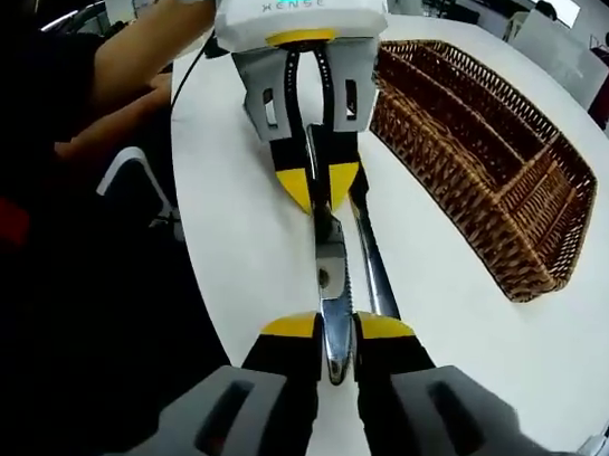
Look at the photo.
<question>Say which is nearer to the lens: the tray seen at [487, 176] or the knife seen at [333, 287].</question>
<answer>the knife</answer>
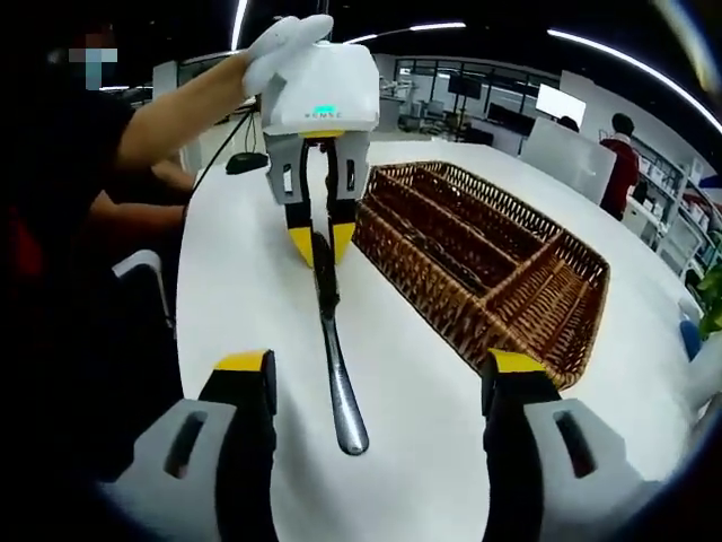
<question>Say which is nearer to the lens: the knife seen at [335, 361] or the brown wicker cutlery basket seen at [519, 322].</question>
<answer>the knife</answer>
